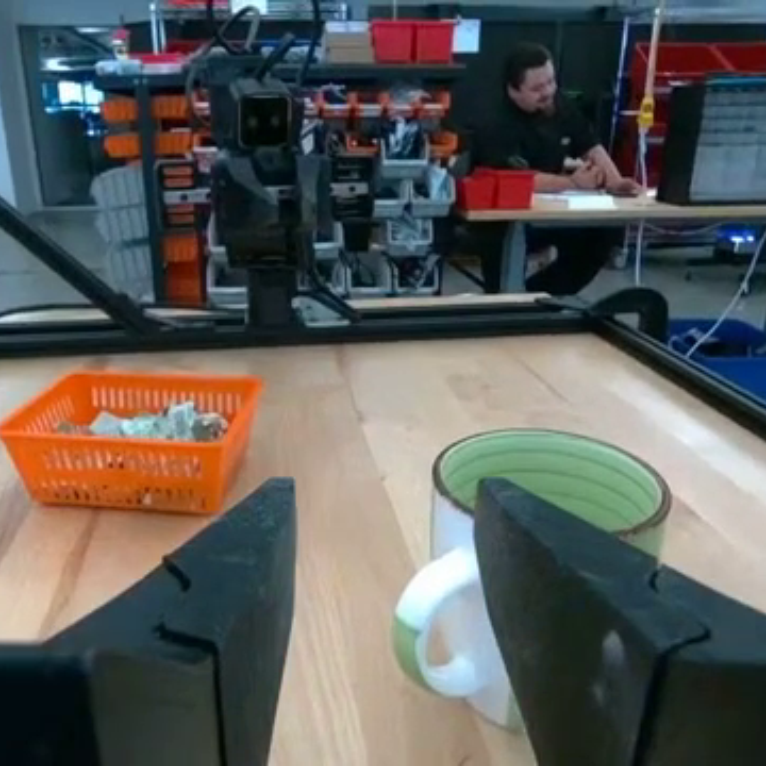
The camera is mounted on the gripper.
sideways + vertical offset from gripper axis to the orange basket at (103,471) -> Go 14.4 centimetres to the left and 14.1 centimetres down.
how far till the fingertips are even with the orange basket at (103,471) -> 28.3 centimetres along the approach axis.
